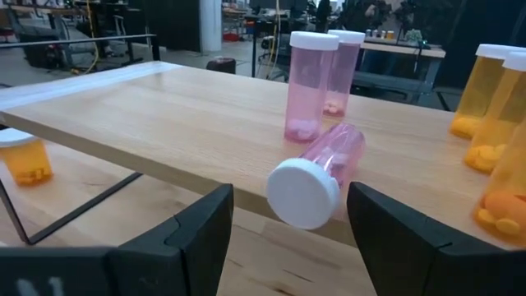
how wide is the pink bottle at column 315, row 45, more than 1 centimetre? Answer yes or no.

yes

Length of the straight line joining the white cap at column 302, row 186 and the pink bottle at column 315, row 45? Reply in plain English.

The vector from the white cap at column 302, row 186 to the pink bottle at column 315, row 45 has a length of 8 centimetres.

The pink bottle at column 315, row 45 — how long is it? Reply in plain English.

The object referred to as the pink bottle at column 315, row 45 is roughly 6 centimetres long.

